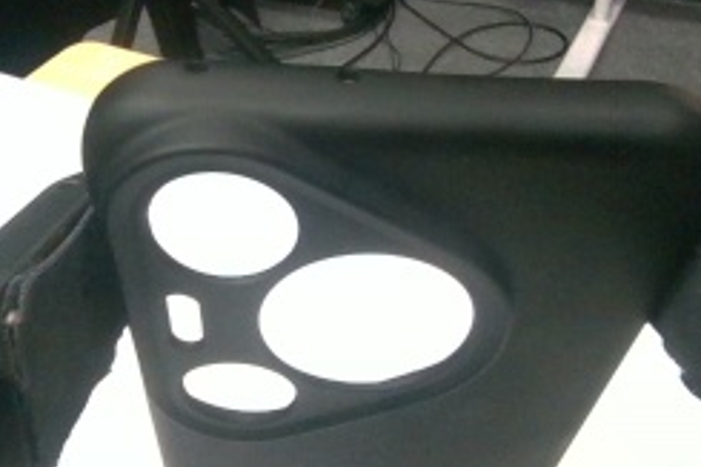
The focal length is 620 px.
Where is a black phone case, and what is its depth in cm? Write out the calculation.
Position in the image: (402, 296)
Endpoints: (124, 285), (670, 285)
Span in pixels = 670 - 124 = 546 px
True span ≈ 7.2 cm
Distance = focal length * true span / span in pixels = 620 * 7.2 / 546 = 8.2 cm
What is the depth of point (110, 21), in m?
1.58
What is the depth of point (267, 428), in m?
0.10
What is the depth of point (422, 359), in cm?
8.8
